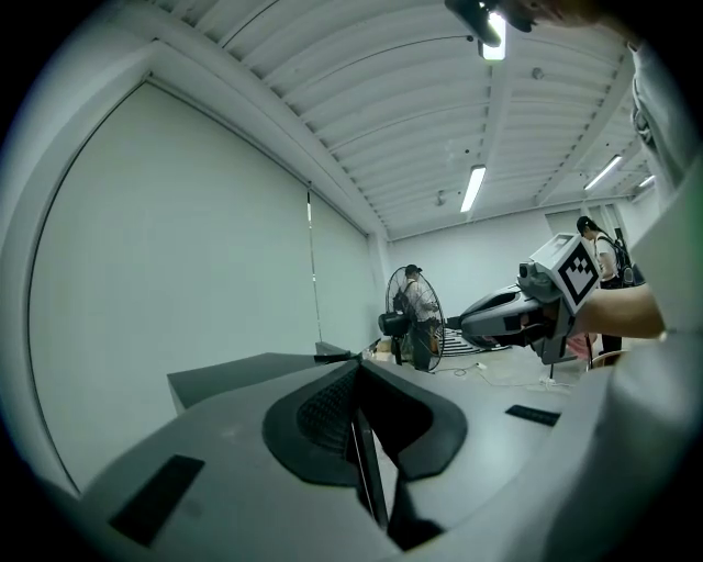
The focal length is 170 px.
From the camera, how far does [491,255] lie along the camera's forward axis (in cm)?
276.6

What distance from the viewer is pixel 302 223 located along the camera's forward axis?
1.40 m

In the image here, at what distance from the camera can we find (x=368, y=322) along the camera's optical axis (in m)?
2.37

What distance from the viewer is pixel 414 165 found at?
1749mm

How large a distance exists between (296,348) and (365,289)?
61.99 inches

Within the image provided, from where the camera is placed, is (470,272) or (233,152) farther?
(470,272)

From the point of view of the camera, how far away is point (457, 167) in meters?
1.74

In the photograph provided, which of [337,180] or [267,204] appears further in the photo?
[337,180]

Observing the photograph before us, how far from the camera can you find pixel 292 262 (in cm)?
120.8

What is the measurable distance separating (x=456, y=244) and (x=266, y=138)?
139.18 inches

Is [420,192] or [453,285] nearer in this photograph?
[420,192]

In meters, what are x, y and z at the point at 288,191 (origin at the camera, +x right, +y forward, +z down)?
(-0.557, 1.275, -0.767)

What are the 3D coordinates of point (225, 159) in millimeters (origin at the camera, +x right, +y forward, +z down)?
(-791, 741, -753)

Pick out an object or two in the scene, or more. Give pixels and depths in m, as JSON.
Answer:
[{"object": "fan", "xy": [409, 319], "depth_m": 1.065}]

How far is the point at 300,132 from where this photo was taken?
43.44 inches

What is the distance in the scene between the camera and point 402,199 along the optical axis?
244.5 cm

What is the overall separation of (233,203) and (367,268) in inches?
86.42

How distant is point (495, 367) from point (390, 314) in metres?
1.93
